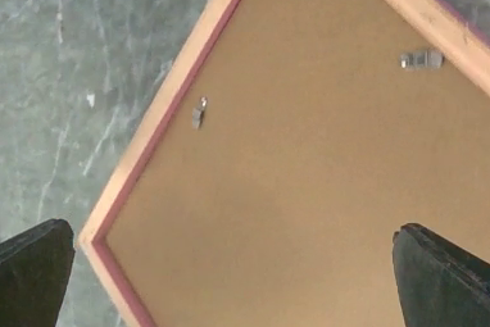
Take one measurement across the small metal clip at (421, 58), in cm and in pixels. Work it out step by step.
Real size ≈ 2.1 cm
Endpoints: (400, 58), (443, 58)
Size in pixels = 443 - 400 = 43 px
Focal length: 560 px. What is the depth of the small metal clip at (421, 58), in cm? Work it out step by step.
Depth = focal length × real size / size in pixels = 560 × 2.1 / 43 = 27.3 cm
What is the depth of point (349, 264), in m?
0.321
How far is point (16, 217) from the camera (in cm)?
59.0
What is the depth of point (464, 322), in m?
0.099
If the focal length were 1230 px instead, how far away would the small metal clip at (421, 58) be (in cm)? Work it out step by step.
Depth = focal length × real size / size in pixels = 1230 × 2.1 / 43 = 60.1 cm
